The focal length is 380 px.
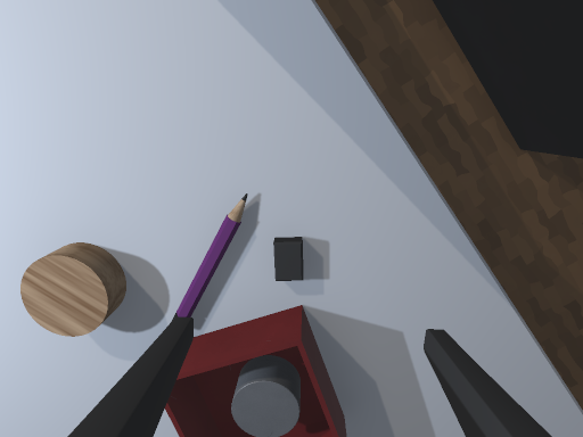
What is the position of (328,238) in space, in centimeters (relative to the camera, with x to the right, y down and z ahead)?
(2.4, 1.3, 24.4)

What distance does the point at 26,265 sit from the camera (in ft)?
0.851

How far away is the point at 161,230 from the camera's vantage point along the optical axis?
248 millimetres

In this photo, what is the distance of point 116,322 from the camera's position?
26.8 centimetres

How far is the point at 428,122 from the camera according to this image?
91.8cm

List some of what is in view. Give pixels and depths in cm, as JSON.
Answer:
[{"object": "block", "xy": [288, 258], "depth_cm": 23.6}, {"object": "pencil", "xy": [211, 261], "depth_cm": 24.2}, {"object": "cylinder", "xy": [267, 397], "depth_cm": 24.1}, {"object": "tray", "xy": [240, 341], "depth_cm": 23.8}]

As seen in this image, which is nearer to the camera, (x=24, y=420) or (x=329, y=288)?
(x=329, y=288)

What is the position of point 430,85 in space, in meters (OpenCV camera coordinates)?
(0.332, -0.316, 0.897)

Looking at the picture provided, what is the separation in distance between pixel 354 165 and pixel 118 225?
0.520 feet

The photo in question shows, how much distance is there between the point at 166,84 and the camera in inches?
8.83

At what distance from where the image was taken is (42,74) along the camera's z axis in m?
0.226

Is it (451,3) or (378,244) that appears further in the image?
(451,3)

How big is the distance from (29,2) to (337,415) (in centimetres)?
31.6

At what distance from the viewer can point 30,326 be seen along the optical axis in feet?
0.891

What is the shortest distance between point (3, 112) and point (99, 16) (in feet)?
0.282

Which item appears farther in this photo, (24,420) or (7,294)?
(24,420)

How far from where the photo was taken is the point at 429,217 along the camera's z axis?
0.238 m

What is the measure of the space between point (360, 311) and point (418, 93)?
0.784 m
